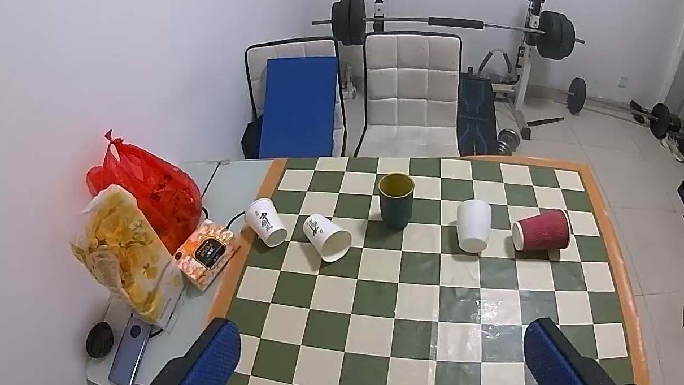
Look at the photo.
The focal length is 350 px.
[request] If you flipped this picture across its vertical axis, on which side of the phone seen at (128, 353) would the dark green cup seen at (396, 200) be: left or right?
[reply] left
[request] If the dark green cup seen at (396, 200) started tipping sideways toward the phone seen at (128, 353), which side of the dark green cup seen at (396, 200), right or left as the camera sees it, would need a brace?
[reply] left
